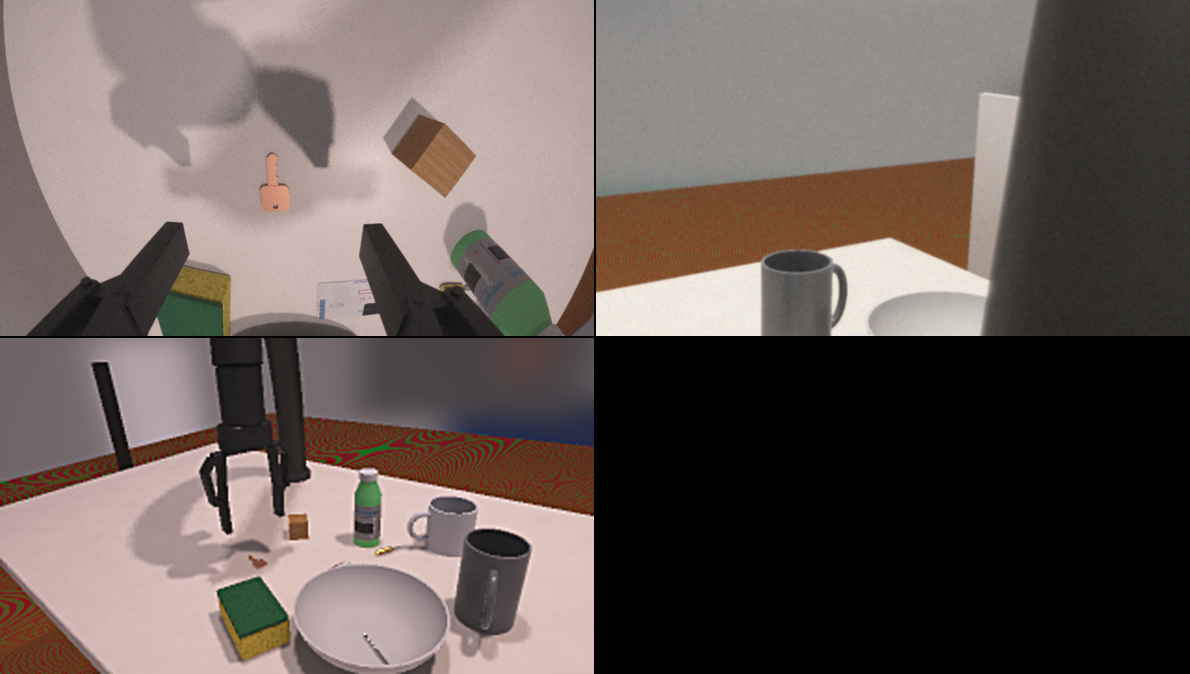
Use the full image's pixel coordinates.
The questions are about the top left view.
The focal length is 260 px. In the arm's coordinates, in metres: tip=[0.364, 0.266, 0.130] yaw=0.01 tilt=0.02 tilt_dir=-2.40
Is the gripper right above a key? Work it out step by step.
Key: at (274, 189)
Going straight down, the gripper lands at: (279, 184)
Error right in the picture ≈ -0.004 m
Error up in the picture ≈ -0.003 m
Picture right, in the arm's axes = (cos(yaw), sin(yaw)) = (cos(0.01), sin(0.01)) = (1.000, 0.010)
Picture up, in the arm's axes = (-sin(yaw), cos(yaw)) = (-0.010, 1.000)
Move = error right × picture right + error up × picture up = -0.004 × (1.000, 0.010) + (-0.003) × (-0.010, 1.000) = (-0.004, -0.003) m
New position = tip + move = (0.364, 0.266) + (-0.004, -0.003) = (0.360, 0.263) m
Length of the move = √((-0.004)² + (-0.003)²) = 0.005 m
Lined up (within 0.02 m)? 0.005 < 0.02, so yes
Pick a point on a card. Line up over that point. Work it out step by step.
Card: at (344, 299)
Going straight down, the gripper lands at: (279, 184)
Error right in the picture ≈ 0.059 m
Error up in the picture ≈ -0.122 m
Picture right, in the arm's axes = (cos(yaw), sin(yaw)) = (cos(0.01), sin(0.01)) = (1.000, 0.010)
Picture up, in the arm's axes = (-sin(yaw), cos(yaw)) = (-0.010, 1.000)
Move = error right × picture right + error up × picture up = 0.059 × (1.000, 0.010) + (-0.122) × (-0.010, 1.000) = (0.060, -0.121) m
New position = tip + move = (0.364, 0.266) + (0.060, -0.121) = (0.424, 0.145) m
Length of the move = √(0.060² + (-0.121)²) = 0.135 m
Lined up before moving (within 0.02 m)? 0.135 ≥ 0.02, so no
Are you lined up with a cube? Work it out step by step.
Cube: at (434, 154)
Going straight down, the gripper lands at: (279, 184)
Error right in the picture ≈ 0.096 m
Error up in the picture ≈ 0.034 m
Picture right, in the arm's axes = (cos(yaw), sin(yaw)) = (cos(0.01), sin(0.01)) = (1.000, 0.010)
Picture up, in the arm's axes = (-sin(yaw), cos(yaw)) = (-0.010, 1.000)
Move = error right × picture right + error up × picture up = 0.096 × (1.000, 0.010) + 0.034 × (-0.010, 1.000) = (0.096, 0.035) m
New position = tip + move = (0.364, 0.266) + (0.096, 0.035) = (0.460, 0.301) m
Length of the move = √(0.096² + 0.035²) = 0.102 m
Lined up (within 0.02 m)? 0.102 ≥ 0.02, so no
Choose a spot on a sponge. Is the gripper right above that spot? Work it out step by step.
Sponge: at (197, 304)
Going straight down, the gripper lands at: (279, 184)
Error right in the picture ≈ -0.068 m
Error up in the picture ≈ -0.091 m
Picture right, in the arm's axes = (cos(yaw), sin(yaw)) = (cos(0.01), sin(0.01)) = (1.000, 0.010)
Picture up, in the arm's axes = (-sin(yaw), cos(yaw)) = (-0.010, 1.000)
Move = error right × picture right + error up × picture up = -0.068 × (1.000, 0.010) + (-0.091) × (-0.010, 1.000) = (-0.067, -0.092) m
New position = tip + move = (0.364, 0.266) + (-0.067, -0.092) = (0.297, 0.174) m
Length of the move = √((-0.067)² + (-0.092)²) = 0.114 m
Lined up (within 0.02 m)? 0.114 ≥ 0.02, so no
